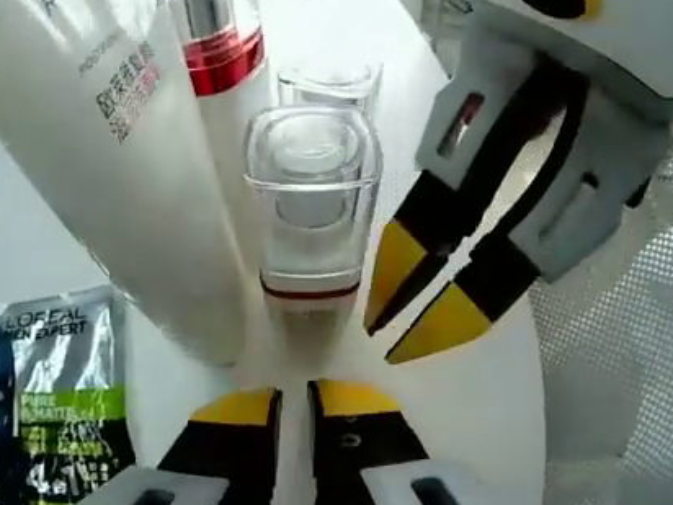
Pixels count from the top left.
Q1. Of pixel (x=526, y=424) and the tall white Revitalift tube near (x=71, y=77), which is a longer way from the camera?
A1. Pixel (x=526, y=424)

Q2. Am I right that pixel (x=23, y=334) is closer to the camera than pixel (x=356, y=404), or not? True or false?
A2. False

Q3. Is pixel (x=500, y=451) less than 10cm out from the lens? True or false?
A3. False

